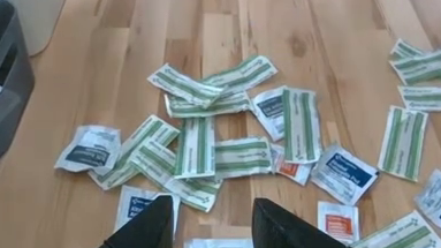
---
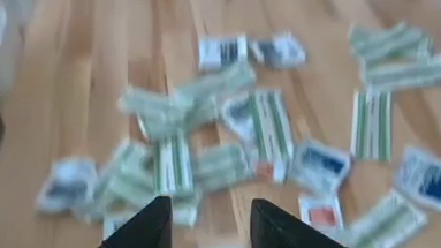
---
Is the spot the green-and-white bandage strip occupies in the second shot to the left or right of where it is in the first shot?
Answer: right
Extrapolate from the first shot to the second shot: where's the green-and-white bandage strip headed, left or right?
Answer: right
